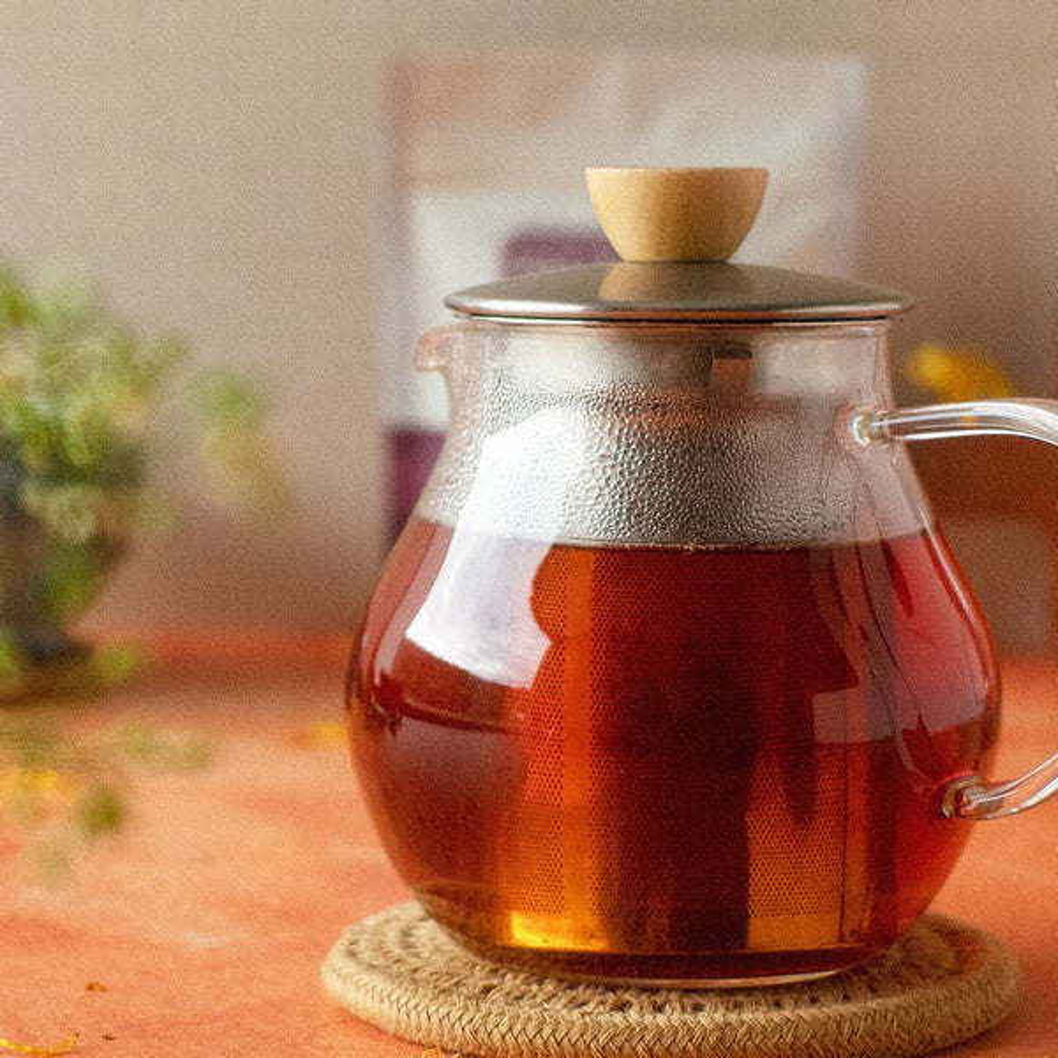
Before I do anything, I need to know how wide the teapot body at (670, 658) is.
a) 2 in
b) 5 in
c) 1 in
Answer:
b
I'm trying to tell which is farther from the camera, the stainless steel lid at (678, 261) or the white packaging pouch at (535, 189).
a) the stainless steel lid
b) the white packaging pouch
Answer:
b
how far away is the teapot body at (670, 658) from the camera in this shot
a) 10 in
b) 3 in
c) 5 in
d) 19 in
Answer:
d
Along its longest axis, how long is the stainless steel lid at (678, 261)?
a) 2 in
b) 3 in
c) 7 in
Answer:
b
